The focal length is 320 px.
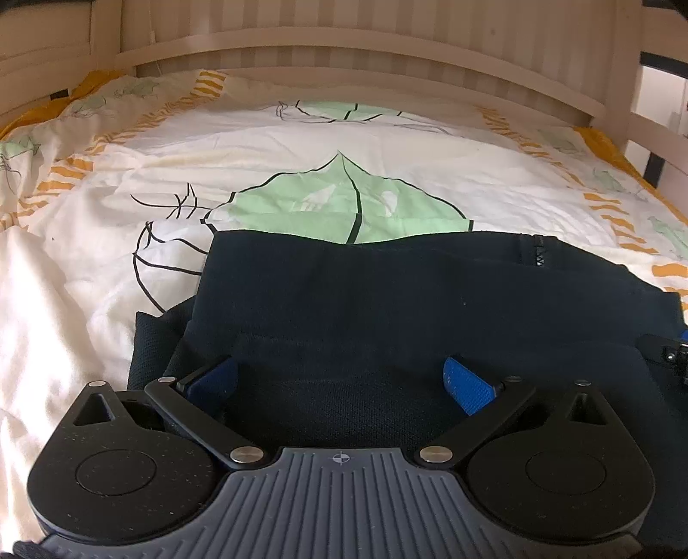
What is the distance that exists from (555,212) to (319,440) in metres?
0.387

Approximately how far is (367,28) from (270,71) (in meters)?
0.330

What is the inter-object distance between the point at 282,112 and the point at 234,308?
560 millimetres

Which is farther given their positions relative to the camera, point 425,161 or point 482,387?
point 425,161

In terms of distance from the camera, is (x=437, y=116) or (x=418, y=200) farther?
(x=437, y=116)

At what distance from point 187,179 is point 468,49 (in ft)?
3.082

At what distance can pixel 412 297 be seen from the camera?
0.150 m

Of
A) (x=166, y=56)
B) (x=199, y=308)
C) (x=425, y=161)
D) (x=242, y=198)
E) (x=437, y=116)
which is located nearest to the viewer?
(x=199, y=308)

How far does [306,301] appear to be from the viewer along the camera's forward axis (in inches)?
5.65

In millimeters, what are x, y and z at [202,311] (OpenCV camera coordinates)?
(-64, 11, 138)

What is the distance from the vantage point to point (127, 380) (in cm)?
11.7

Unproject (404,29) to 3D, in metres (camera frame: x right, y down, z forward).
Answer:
(0.198, -0.795, 0.733)

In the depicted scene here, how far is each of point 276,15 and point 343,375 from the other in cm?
107.3

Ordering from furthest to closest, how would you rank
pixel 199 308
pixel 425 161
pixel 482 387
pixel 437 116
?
pixel 437 116
pixel 425 161
pixel 199 308
pixel 482 387

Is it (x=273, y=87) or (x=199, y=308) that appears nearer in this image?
(x=199, y=308)

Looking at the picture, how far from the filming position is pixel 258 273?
0.148 meters

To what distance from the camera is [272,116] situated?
54.7 centimetres

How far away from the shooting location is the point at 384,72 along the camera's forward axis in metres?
0.828

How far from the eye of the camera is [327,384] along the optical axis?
0.124 metres

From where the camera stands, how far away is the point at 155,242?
188 millimetres

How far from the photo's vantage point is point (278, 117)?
1.783 feet

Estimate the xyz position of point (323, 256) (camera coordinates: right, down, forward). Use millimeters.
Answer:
(-8, -15, 156)

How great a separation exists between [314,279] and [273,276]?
1.9 cm
